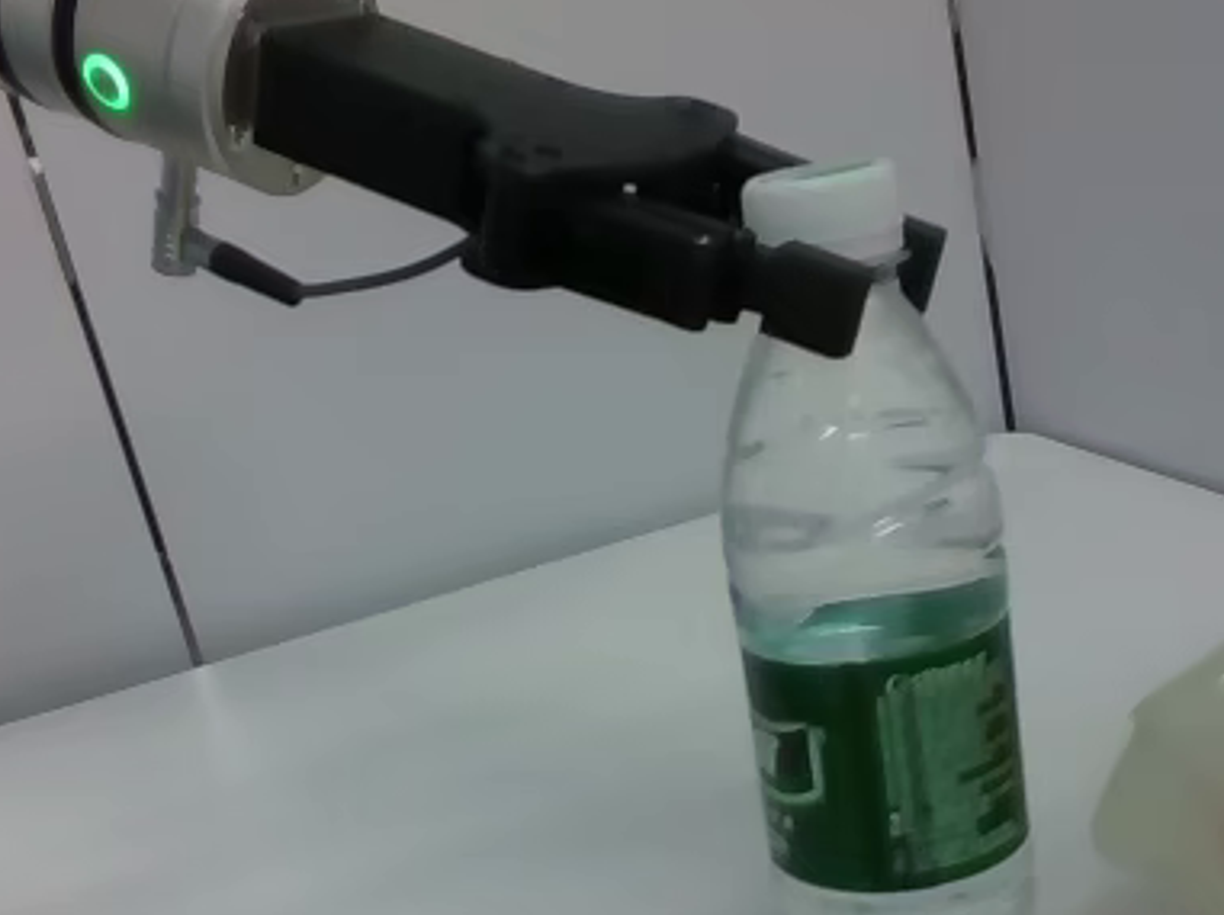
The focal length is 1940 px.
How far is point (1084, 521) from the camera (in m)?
0.788
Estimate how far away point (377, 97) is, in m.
0.405
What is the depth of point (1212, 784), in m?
0.470
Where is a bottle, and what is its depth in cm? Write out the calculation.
Pixel: (862, 496)
Endpoints: (738, 615), (1006, 592)
Apparent size = √((1006 - 738)² + (615 - 592)²) = 269 px
Real size ≈ 5.8 cm
Depth = focal length · real size / apparent size = 1940 · 5.8 / 269 = 41.8 cm
